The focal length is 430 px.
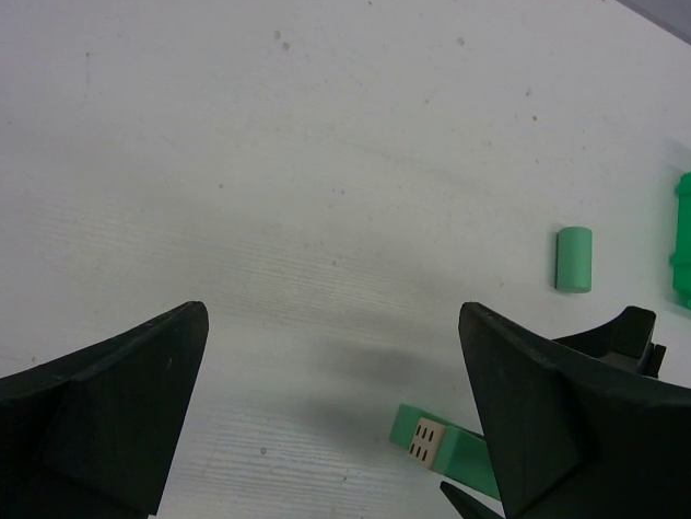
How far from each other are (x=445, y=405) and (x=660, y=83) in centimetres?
49.3

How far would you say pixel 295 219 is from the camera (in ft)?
1.061

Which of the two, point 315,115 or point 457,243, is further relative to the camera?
point 457,243

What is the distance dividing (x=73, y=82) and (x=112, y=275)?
0.131m

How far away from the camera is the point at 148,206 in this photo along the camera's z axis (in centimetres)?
28.8

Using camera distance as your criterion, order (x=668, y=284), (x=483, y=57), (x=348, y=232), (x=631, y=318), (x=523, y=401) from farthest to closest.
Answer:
(x=668, y=284) → (x=483, y=57) → (x=348, y=232) → (x=631, y=318) → (x=523, y=401)

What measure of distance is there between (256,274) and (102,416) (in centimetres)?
21.7

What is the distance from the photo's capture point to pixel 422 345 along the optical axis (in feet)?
1.133

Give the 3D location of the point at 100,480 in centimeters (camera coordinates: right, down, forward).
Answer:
(-5.2, 4.7, 9.0)

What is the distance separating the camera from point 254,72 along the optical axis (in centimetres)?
33.0

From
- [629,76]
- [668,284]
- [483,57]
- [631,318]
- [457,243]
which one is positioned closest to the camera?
[631,318]

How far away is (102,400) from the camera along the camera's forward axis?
91 millimetres

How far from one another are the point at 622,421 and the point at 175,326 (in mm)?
113

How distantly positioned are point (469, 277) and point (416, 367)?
94mm

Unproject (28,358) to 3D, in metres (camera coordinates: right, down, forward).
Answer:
(-0.186, 0.058, 0.251)

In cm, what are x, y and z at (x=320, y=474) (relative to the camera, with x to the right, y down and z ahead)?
(-1.7, 15.2, 30.0)

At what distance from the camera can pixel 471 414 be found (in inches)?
13.86

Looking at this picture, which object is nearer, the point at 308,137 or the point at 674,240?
the point at 308,137

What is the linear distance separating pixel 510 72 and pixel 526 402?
1.383 ft

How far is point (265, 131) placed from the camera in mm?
326

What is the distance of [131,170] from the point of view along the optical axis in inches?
11.33

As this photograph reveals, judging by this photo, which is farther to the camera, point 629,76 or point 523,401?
point 629,76

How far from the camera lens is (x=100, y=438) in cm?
9.0
